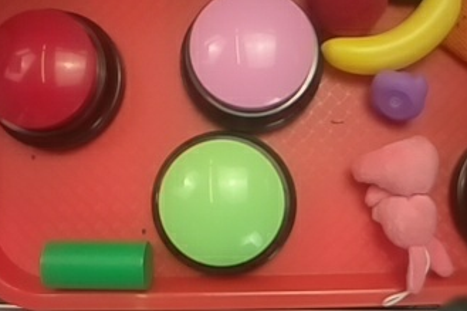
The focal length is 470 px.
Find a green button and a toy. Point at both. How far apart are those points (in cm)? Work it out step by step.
Green button: pixel (222, 202), depth ≈ 25.9 cm
Toy: pixel (406, 195), depth ≈ 26.2 cm
Gap in the image plane ≈ 10.3 cm
Depth gap = 26.2 - 25.9 = 0.3 cm
Straight-line distance = √(gap in the image plane² + depth gap²) = √(10.3² + 0.3²) = 10.3 cm
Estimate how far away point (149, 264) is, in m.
0.28
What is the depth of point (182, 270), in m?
0.29
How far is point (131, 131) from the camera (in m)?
0.29
